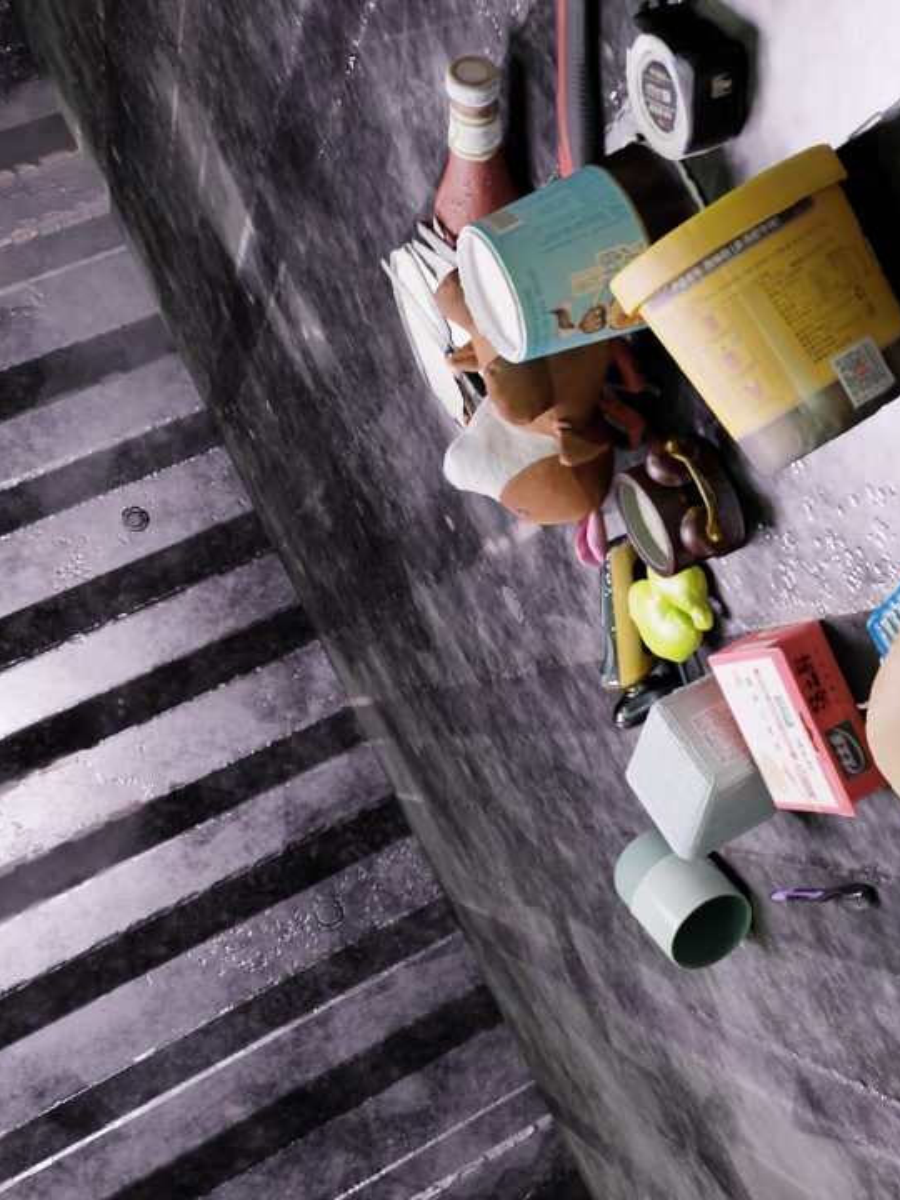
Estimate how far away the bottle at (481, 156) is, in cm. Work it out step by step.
Edge pixels: (469, 54), (456, 235)
Physical size across the view ≈ 12.4 cm
Size in pixels = √((469 - 456)² + (235 - 54)²) = 181 px
Focal length ≈ 1530 px
Depth = focal length × physical size / size in pixels = 1530 × 12.4 / 181 = 104.8 cm
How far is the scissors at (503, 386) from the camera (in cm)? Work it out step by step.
Edge pixels: (389, 264), (645, 428)
Physical size across the view ≈ 20.4 cm
Size in pixels = √((645 - 389)² + (428 - 264)²) = 304 px
Depth = focal length × physical size / size in pixels = 1530 × 20.4 / 304 = 102.7 cm
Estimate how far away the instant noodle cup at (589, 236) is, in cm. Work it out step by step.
Edge pixels: (472, 316), (695, 206)
Physical size across the view ≈ 14.0 cm
Size in pixels = √((695 - 472)² + (316 - 206)²) = 249 px
Depth = focal length × physical size / size in pixels = 1530 × 14.0 / 249 = 86.0 cm
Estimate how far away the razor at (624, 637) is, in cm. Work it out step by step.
Edge pixels: (613, 541), (661, 698)
Physical size across the view ≈ 12.7 cm
Size in pixels = √((661 - 613)² + (698 - 541)²) = 164 px
Depth = focal length × physical size / size in pixels = 1530 × 12.7 / 164 = 118.5 cm
